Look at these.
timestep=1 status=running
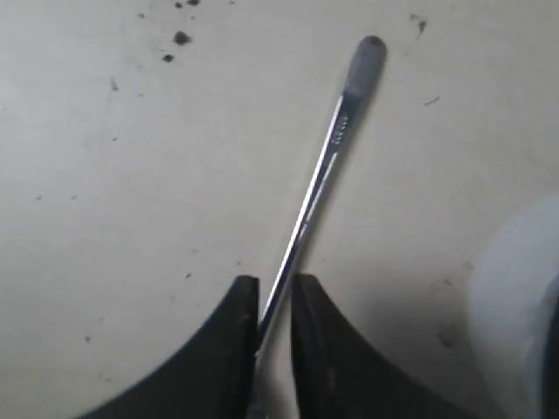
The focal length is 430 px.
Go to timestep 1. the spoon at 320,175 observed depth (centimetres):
18
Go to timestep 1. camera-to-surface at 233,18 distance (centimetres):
18
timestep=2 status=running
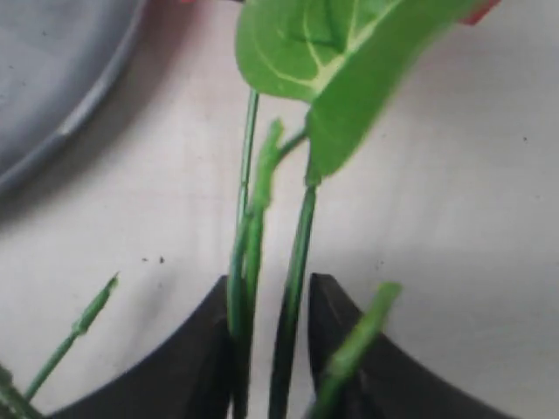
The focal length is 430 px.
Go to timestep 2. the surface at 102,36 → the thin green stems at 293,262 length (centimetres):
10
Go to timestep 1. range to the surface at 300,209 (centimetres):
18
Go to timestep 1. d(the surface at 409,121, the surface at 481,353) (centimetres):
10
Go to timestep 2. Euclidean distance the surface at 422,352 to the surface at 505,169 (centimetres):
8
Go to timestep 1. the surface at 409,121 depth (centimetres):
18
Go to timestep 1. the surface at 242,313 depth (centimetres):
9
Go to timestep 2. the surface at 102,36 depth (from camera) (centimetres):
15
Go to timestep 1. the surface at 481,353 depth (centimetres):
17
